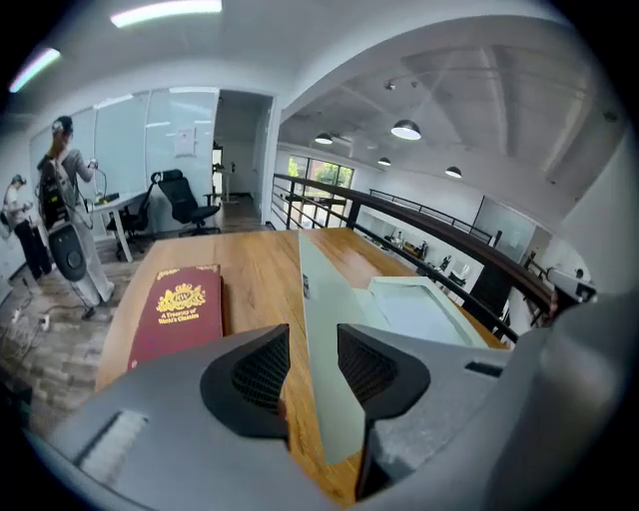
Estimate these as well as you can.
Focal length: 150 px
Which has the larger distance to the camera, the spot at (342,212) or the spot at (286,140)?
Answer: spot at (342,212)
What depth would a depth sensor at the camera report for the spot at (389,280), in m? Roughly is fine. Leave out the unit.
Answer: 0.5
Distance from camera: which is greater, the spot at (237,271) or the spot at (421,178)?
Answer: spot at (421,178)
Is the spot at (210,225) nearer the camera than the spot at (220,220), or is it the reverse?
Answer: spot at (210,225)
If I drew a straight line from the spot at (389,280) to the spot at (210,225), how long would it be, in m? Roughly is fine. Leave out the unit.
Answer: 2.7
